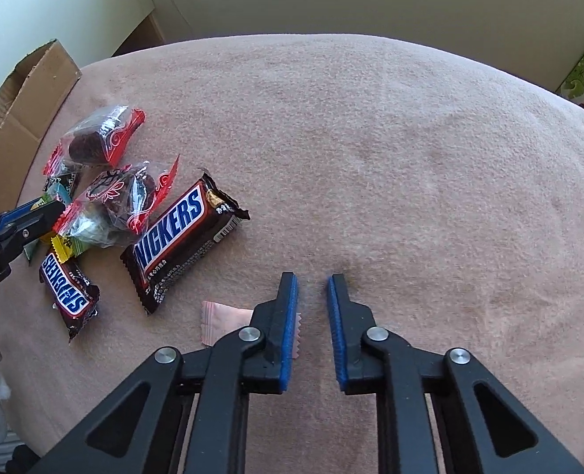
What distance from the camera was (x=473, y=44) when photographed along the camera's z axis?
41.7 cm

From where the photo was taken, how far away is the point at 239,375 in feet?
0.216

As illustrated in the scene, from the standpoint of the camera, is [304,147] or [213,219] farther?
[304,147]

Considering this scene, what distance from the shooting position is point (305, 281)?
12.6cm

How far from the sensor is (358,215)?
132 millimetres

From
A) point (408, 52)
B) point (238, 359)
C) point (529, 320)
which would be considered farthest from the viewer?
point (408, 52)

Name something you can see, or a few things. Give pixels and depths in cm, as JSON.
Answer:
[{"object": "flat pale pink sachet", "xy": [228, 319], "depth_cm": 12.4}]

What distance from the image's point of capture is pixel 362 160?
0.456 ft

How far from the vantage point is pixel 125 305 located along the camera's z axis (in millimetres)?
131

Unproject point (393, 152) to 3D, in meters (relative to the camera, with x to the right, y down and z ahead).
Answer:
(0.056, -0.047, 0.138)

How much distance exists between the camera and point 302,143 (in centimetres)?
14.6

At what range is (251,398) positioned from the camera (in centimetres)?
11.3

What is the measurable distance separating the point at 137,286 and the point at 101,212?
0.143 ft

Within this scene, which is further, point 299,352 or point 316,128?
point 316,128

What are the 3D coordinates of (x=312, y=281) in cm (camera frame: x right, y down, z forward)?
(1.0, 2.1, 12.6)

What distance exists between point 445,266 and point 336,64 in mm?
149

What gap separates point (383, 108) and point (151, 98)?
0.560ft

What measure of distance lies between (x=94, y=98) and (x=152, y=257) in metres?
0.195
